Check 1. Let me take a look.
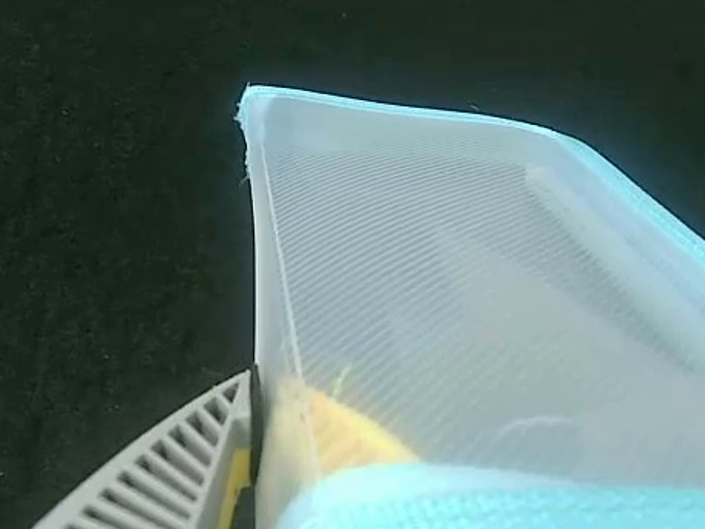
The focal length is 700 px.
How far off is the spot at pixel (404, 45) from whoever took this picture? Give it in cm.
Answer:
approx. 32 centimeters
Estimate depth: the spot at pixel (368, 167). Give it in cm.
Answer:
approx. 28 centimeters
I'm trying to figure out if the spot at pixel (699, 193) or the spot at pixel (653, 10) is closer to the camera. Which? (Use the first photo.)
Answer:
the spot at pixel (699, 193)
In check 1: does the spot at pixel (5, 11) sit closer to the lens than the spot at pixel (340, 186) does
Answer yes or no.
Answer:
no
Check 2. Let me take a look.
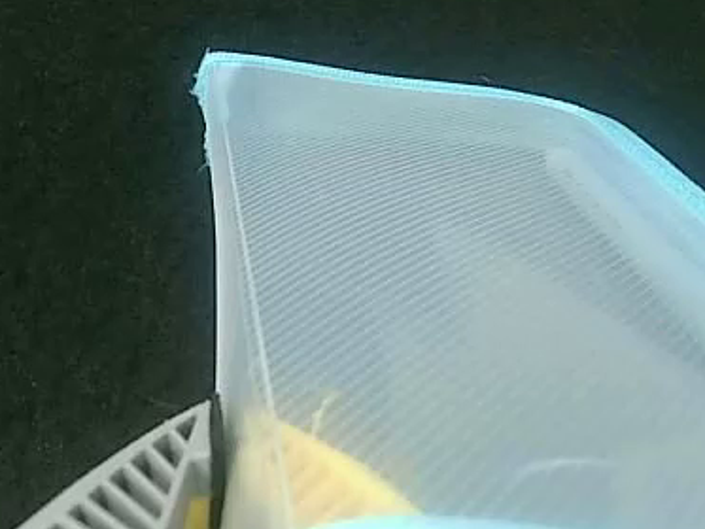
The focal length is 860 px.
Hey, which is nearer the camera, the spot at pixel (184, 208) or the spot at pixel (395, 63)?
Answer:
the spot at pixel (184, 208)
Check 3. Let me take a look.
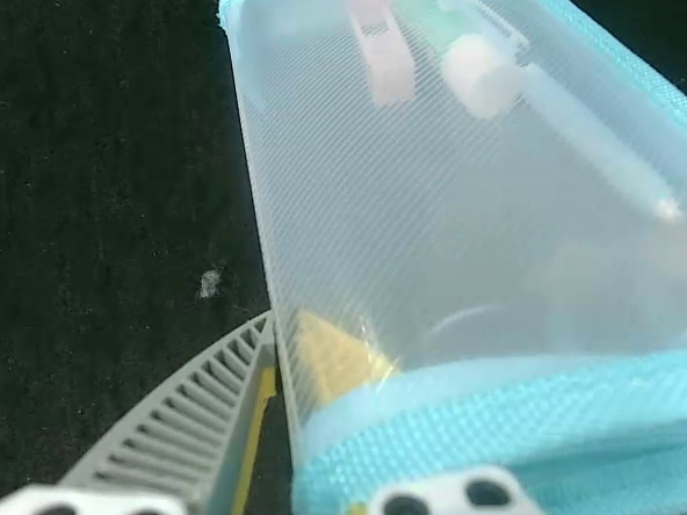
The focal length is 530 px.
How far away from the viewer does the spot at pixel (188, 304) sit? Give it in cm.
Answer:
approx. 26 centimeters
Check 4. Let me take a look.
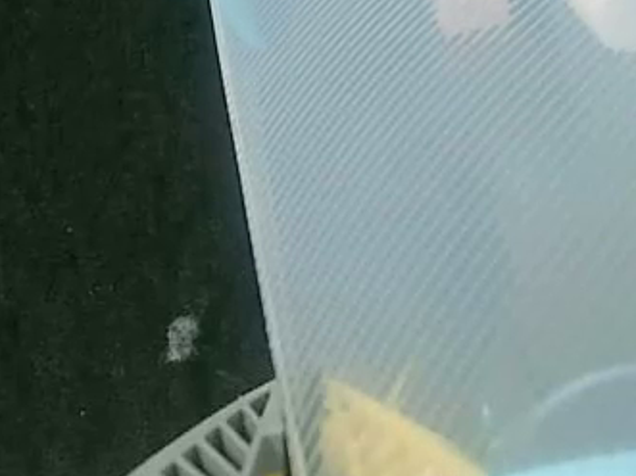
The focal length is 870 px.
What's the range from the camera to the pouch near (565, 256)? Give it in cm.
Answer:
approx. 17 centimeters
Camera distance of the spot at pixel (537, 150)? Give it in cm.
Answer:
approx. 19 centimeters
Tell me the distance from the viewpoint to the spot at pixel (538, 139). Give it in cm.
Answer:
approx. 19 centimeters
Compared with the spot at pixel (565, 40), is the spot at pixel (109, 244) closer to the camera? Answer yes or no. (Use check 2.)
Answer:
yes
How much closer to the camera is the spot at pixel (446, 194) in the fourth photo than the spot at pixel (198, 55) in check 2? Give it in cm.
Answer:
12 centimeters
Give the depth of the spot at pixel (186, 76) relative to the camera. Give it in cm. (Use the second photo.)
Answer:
approx. 30 centimeters
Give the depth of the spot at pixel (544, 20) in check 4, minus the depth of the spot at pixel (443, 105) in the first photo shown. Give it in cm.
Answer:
-10 centimeters
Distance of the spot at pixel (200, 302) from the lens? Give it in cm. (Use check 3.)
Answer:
approx. 26 centimeters
